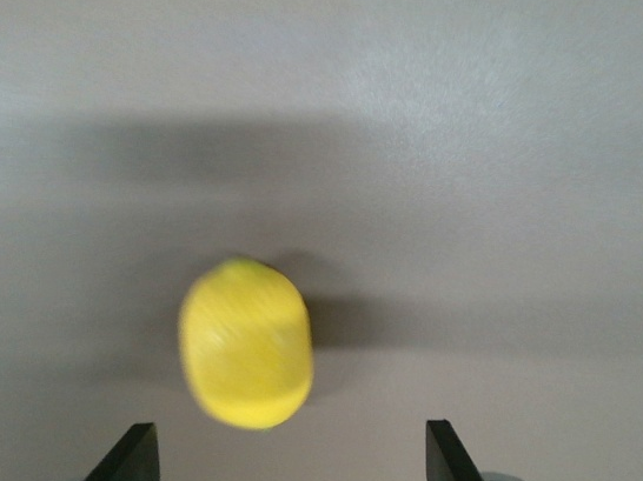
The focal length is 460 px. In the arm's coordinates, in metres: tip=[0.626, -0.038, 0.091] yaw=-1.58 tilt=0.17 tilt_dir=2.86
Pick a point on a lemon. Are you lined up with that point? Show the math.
Lemon: pixel (245, 347)
Spot straight below the gripper: (304, 354)
Error right in the image ≈ -0.025 m
Error up in the image ≈ 0.010 m
Image right, in the arm's axes = (cos(yaw), sin(yaw)) = (cos(-1.58), sin(-1.58)) = (-0.009, -1.000)
Image up, in the arm's axes = (-sin(yaw), cos(yaw)) = (1.000, -0.009)
Move = error right × image right + error up × image up = -0.025 × (-0.009, -1.000) + 0.010 × (1.000, -0.009) = (0.010, 0.025) m
New position = tip + move = (0.626, -0.038) + (0.010, 0.025) = (0.636, -0.013) m
Distance to move = √(0.010² + 0.025²) = 0.027 m
Lined up (within 0.02 m)? 0.027 ≥ 0.02, so no
